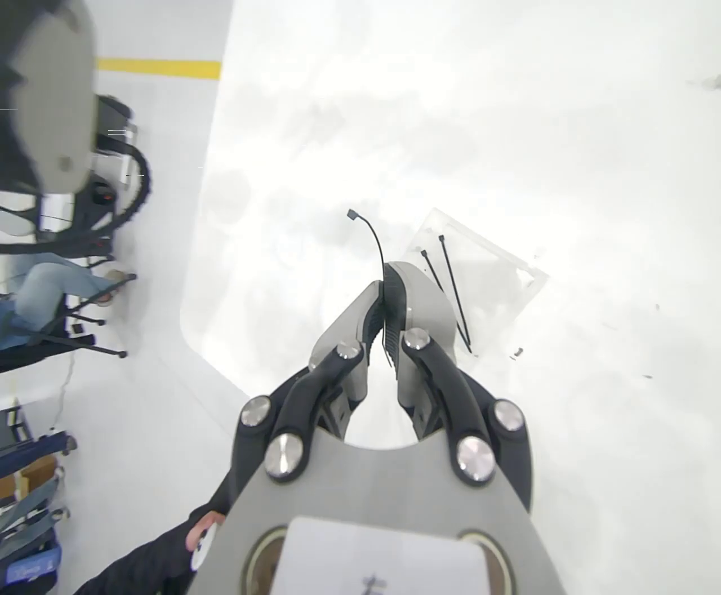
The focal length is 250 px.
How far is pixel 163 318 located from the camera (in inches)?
71.19

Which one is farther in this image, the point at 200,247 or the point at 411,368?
the point at 200,247

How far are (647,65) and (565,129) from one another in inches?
2.18

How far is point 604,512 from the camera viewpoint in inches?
6.91

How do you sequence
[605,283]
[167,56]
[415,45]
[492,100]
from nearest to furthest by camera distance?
1. [605,283]
2. [492,100]
3. [415,45]
4. [167,56]

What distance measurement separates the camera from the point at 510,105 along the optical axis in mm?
201

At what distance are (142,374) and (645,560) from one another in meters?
2.74

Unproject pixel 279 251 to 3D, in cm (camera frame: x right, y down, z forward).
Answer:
(-13.0, -3.4, 31.5)

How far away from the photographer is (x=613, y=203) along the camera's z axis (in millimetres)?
174

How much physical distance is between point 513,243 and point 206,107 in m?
2.04

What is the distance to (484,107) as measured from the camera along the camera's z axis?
0.21 meters

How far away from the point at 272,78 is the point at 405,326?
39.2 cm

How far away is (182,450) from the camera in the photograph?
1.69m

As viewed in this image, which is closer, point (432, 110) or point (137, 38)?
point (432, 110)

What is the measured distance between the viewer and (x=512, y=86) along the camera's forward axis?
201mm

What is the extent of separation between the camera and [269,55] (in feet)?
1.08

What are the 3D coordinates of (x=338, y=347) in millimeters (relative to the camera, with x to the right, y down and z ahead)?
(-15, 24, 86)

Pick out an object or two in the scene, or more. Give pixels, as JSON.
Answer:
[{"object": "clear flat tray", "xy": [495, 263]}, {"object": "black zip tie", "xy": [377, 239]}]
